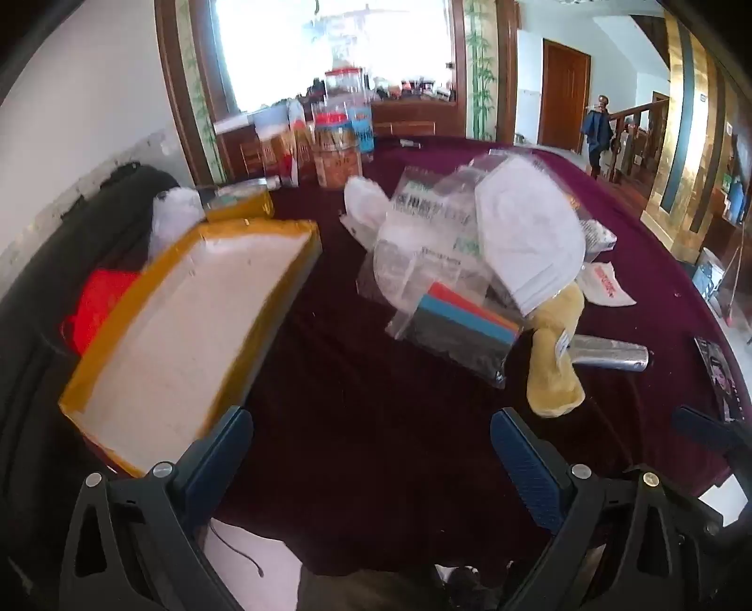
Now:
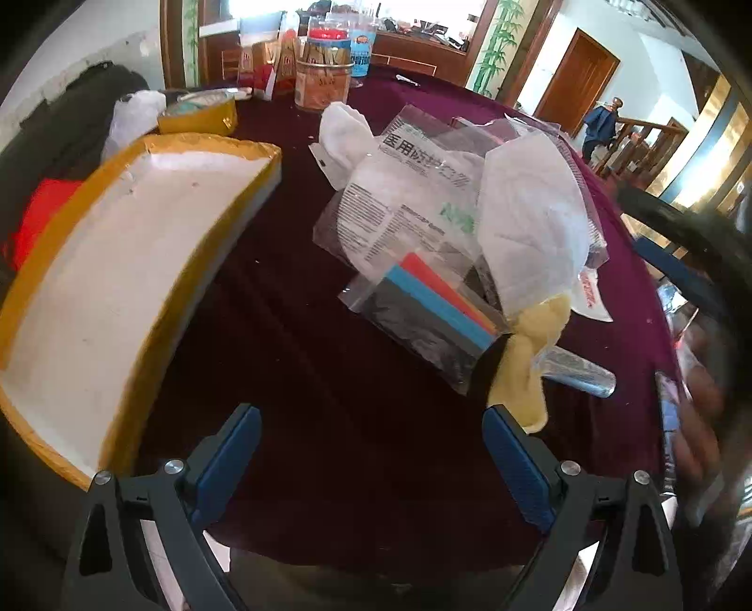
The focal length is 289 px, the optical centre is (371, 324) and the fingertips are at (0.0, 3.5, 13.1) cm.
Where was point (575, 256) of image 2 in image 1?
[573, 251]
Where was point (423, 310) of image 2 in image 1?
[453, 325]
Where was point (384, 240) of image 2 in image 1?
[413, 279]
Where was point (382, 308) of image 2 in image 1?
[420, 331]
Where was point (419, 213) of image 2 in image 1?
[437, 251]
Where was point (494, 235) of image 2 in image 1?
[498, 251]
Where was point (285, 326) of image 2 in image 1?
[344, 358]
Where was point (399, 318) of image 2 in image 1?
[434, 336]
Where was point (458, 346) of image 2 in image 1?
[488, 348]
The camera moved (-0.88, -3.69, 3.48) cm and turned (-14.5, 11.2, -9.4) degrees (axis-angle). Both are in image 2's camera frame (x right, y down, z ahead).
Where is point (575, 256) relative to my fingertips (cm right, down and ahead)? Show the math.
Match in image 1: (573, 251)
Lens distortion: large, but it has little effect on this depth
Corrected for the turn = (573, 251) rotated by (14.5, -11.2, 9.4) degrees = (525, 210)
Shift in x = 525 − 575 = -50 px
Pixels from centre = 525 − 371 = 154 px
Depth = (focal length × move right − pixels from centre × move ahead) / shift = (289 × (-0.88) − 154 × 3.48) / (-50) = (-254.32 − 535.92) / (-50) = -790.24 / (-50) = 15.8 cm
Right of the camera ≈ 14.0 cm
Down from the camera ≈ -4.6 cm
From the fingertips = (right, down, depth) − fingertips = (14.0, -4.6, 15.8) − (0.0, 3.5, 13.1) = (14.0, -8.1, 2.7) cm
If I closed now, would that point be between the fingertips? no
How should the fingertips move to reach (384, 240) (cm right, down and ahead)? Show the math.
Match in image 1: (413, 279)
Lens distortion: small
Corrected for the turn = (413, 279) rotated by (14.5, -11.2, 9.4) degrees = (371, 204)
Shift in y = 204 − 240 = -36 px
Pixels from centre = 204 − 324 = -120 px
Depth = (focal length × move down − pixels from centre × move ahead) / shift = (289 × (-3.69) − (-120) × 3.48) / (-36) = (-1066.41 − (-417.6)) / (-36) = -648.81 / (-36) = 18.0 cm
Right of the camera = (x − centre x) × depth / focal length = (384 − 371) × 18.0 / 289 = 0.8 cm
Down from the camera = (y − centre y) × depth / focal length = (240 − 324) × 18.0 / 289 = -5.2 cm
From the fingertips = (right, down, depth) − fingertips = (0.8, -5.2, 18.0) − (0.0, 3.5, 13.1) = (0.8, -8.7, 4.9) cm
If I closed now, would that point be between the fingertips? no
